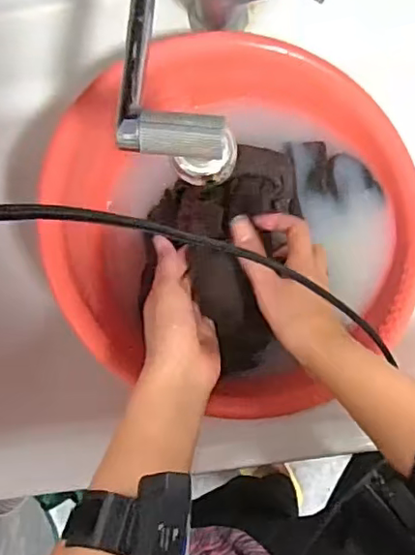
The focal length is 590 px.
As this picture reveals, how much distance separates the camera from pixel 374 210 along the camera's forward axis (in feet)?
2.007

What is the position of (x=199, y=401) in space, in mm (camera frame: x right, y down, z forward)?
(-5, 91, 418)

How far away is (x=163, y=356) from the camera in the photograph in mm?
418

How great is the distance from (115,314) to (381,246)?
28.1 cm

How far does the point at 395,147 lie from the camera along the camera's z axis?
60.2 cm

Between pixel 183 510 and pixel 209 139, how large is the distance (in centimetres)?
23.6

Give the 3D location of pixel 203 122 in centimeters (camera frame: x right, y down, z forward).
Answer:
(-0.2, -9.8, 39.0)

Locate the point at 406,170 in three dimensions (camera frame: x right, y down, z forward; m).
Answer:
(0.202, -0.105, 0.597)

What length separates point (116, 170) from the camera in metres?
0.601

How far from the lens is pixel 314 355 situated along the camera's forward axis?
42.1 centimetres

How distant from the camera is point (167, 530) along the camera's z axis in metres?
0.335

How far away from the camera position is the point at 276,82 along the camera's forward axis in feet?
1.944

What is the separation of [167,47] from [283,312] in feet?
0.935

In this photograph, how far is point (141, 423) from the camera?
391mm

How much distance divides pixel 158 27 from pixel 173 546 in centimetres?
48.2

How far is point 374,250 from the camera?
0.610m
